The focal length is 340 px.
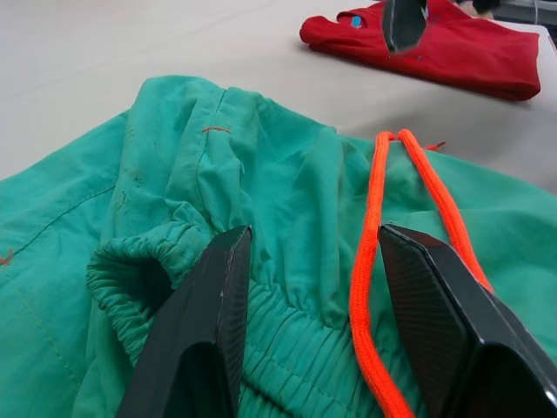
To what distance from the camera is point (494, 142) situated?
9.35 inches

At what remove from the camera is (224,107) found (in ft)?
0.47

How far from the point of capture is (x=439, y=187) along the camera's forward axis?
4.77 inches

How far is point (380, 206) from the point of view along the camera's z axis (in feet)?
0.38

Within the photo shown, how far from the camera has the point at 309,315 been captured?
0.297 feet

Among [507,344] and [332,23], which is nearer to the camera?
[507,344]

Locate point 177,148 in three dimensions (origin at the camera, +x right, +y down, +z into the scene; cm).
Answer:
(-3.8, -2.3, 13.1)

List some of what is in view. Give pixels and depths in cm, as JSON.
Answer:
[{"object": "gathered waistband", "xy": [287, 305], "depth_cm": 9.3}, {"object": "drawstring", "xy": [365, 278], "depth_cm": 9.4}]

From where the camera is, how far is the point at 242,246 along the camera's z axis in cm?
7.9

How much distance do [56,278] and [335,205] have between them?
3.39 inches

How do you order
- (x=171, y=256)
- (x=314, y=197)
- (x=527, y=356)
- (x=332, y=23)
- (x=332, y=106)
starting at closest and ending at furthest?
(x=527, y=356) < (x=171, y=256) < (x=314, y=197) < (x=332, y=106) < (x=332, y=23)

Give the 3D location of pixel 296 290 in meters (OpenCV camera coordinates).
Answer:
(0.006, 0.023, 0.096)

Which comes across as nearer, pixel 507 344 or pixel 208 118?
pixel 507 344

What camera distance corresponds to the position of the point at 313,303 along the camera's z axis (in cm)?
9.3

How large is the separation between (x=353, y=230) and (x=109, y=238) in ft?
0.25

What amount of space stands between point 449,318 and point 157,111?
0.13 metres

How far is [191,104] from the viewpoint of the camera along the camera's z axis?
0.14m

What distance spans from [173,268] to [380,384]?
0.173 feet
